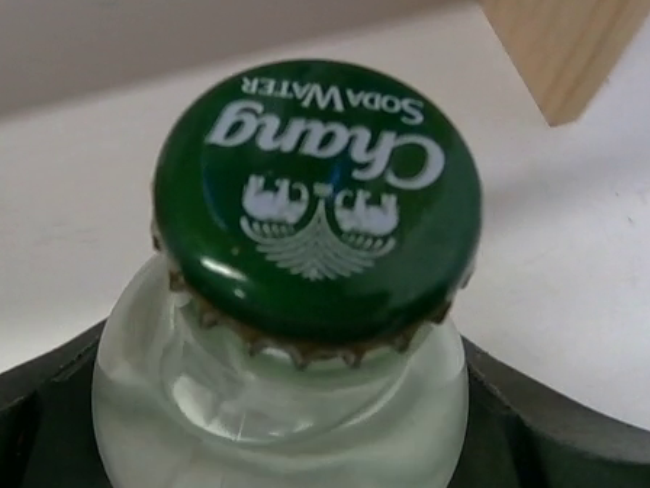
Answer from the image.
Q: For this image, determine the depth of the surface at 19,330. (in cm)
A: 22.5 cm
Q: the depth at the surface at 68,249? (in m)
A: 0.240 m
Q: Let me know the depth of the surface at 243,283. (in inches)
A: 2.4 in
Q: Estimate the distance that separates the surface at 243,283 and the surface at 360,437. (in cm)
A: 3.8 cm
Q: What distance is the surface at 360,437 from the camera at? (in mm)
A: 86 mm
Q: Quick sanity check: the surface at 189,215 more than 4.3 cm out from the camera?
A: Yes
